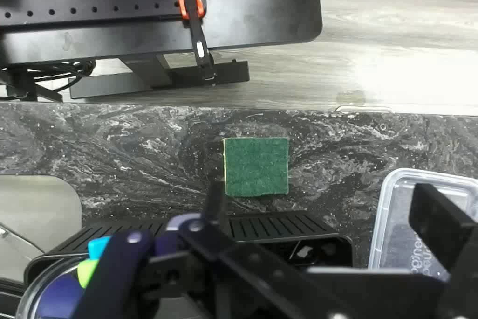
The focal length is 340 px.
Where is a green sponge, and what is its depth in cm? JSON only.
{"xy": [256, 156], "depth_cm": 42.9}
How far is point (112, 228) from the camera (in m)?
0.348
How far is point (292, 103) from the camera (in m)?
1.356
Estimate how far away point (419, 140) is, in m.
0.482
